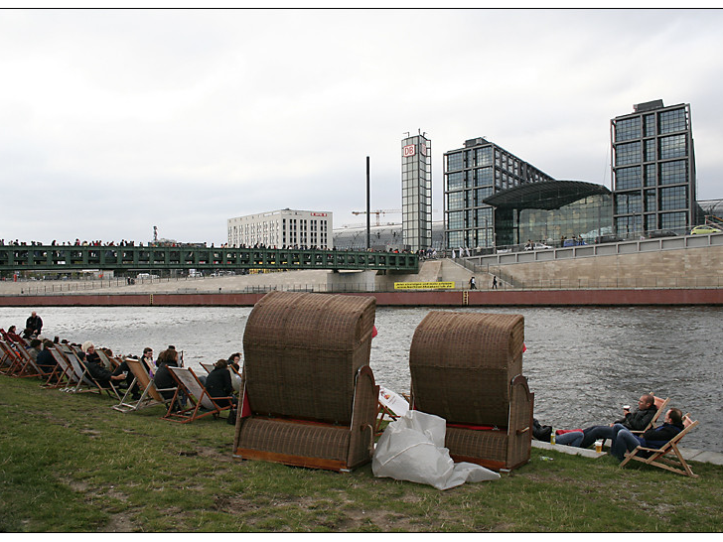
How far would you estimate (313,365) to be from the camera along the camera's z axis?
6.27m

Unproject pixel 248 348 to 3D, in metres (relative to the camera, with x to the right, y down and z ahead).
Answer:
(-1.24, 0.86, 6.55)

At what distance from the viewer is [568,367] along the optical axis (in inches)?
772

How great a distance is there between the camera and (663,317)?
131 ft

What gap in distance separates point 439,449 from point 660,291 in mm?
51866

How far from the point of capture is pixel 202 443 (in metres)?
7.35

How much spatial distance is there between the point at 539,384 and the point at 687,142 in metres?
75.0

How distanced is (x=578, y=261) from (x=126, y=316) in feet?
156

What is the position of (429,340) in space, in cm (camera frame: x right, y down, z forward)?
(78, 80, 673)

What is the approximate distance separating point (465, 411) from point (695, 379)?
13.8 m

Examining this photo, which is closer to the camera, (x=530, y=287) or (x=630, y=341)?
(x=630, y=341)

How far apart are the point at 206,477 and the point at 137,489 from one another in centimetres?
69

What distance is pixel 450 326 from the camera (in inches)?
266

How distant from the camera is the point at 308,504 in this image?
5.16 metres

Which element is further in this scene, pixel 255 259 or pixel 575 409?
pixel 255 259

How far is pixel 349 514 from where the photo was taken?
4.95 metres

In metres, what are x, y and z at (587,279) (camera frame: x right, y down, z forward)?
(24.70, 0.93, 63.98)

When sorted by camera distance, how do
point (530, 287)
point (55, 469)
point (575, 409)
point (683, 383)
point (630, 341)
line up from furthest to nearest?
point (530, 287)
point (630, 341)
point (683, 383)
point (575, 409)
point (55, 469)

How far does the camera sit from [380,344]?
92.2ft

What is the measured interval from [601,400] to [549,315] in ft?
103

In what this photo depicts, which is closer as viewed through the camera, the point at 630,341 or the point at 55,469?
the point at 55,469

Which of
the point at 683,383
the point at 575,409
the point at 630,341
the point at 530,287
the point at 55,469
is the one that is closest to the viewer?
the point at 55,469

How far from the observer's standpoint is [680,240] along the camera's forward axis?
5805cm
